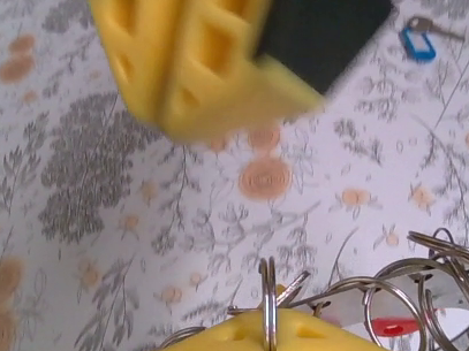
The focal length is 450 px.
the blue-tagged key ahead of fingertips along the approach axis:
33 cm
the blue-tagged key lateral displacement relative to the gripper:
14 cm to the right
